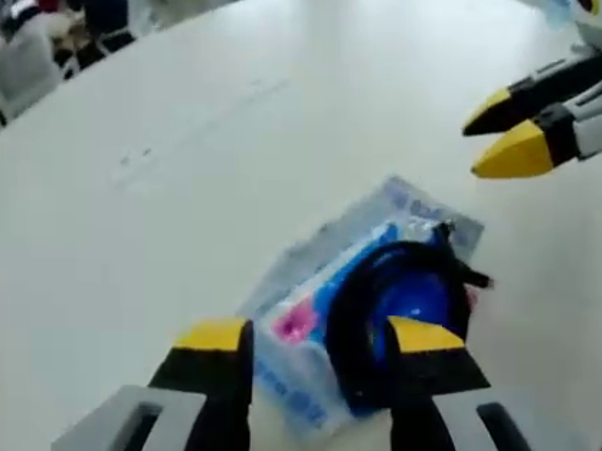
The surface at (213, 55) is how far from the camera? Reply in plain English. The surface at (213, 55) has a depth from the camera of 52.9cm.
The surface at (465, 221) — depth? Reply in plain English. In this image, the depth of the surface at (465, 221) is roughly 23.7cm.
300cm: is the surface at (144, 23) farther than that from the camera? No.
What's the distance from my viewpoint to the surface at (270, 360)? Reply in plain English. Measured from the camera, the surface at (270, 360) is 19.3cm away.
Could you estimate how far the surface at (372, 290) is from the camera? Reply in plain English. The range from the camera to the surface at (372, 290) is 18.6cm.
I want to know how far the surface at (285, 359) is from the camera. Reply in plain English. In camera coordinates, the surface at (285, 359) has a depth of 19.0cm.
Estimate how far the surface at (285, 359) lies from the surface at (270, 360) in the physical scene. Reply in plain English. The distance from the surface at (270, 360) to the surface at (285, 359) is 1.2cm.
